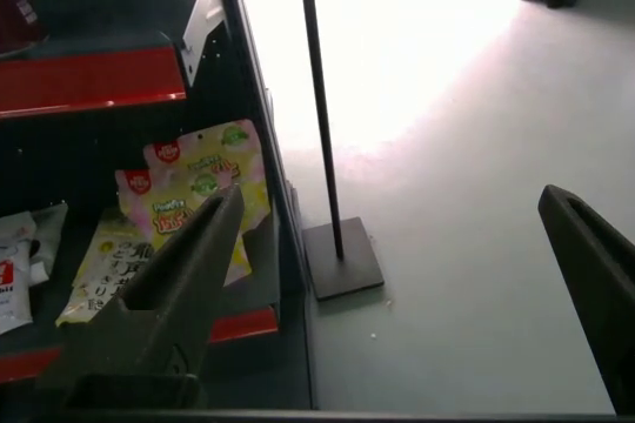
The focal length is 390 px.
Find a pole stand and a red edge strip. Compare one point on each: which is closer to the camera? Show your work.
Pole stand: at (343, 276), depth ≈ 123.1 cm
Red edge strip: at (121, 78), depth ≈ 30.8 cm
Compare the depths: 30.8 < 123.1
Closer to the camera: red edge strip
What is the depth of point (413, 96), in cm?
195.3
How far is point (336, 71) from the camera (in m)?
2.09
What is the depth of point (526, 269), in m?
1.31
